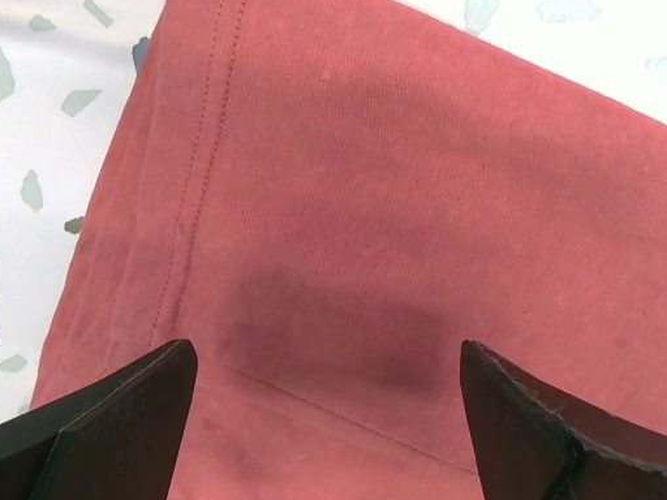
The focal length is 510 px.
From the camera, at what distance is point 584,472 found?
70mm

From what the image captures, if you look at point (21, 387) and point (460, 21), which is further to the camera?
point (21, 387)

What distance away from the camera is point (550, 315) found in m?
0.166

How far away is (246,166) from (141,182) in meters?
0.036

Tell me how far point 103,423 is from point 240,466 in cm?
11.1

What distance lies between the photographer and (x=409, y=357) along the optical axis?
0.174m

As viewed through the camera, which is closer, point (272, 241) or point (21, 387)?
point (272, 241)

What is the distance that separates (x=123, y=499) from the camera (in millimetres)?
101

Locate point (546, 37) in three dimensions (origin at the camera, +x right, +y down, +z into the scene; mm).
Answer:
(63, -63, 148)

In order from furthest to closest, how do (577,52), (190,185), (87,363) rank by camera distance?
(87,363)
(190,185)
(577,52)

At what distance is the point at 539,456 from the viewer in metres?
0.085

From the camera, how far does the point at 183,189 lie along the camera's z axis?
16.9 cm

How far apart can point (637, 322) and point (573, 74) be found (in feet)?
0.272

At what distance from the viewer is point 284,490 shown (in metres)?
0.191

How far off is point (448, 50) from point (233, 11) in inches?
2.55

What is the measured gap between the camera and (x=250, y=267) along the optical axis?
0.173 metres

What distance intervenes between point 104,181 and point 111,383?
0.088 meters

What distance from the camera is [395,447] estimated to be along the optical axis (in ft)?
0.597

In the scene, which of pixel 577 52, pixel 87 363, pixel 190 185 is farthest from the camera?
pixel 87 363

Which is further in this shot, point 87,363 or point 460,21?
point 87,363

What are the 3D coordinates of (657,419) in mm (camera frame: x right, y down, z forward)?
(113, 59, 170)

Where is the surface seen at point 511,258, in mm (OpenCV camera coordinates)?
(58, 3, 163)

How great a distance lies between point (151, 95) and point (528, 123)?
0.118 m
